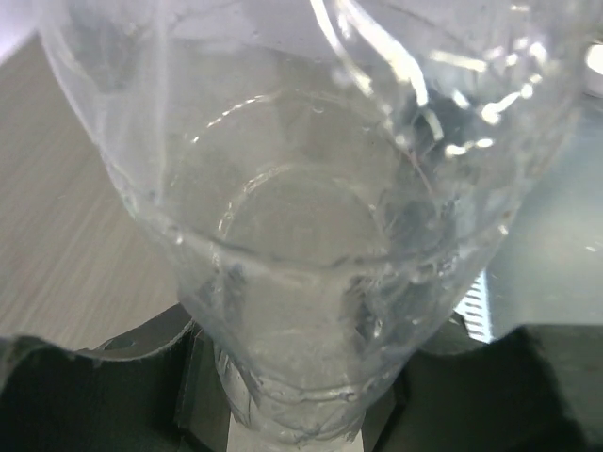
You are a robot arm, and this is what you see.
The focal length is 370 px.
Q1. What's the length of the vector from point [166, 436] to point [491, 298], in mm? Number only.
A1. 449

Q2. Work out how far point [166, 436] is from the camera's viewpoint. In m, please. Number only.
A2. 0.070

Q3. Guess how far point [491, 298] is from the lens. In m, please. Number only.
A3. 0.439

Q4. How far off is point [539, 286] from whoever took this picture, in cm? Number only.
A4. 45.0

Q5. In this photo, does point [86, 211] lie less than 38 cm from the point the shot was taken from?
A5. no

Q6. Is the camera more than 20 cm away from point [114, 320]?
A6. yes

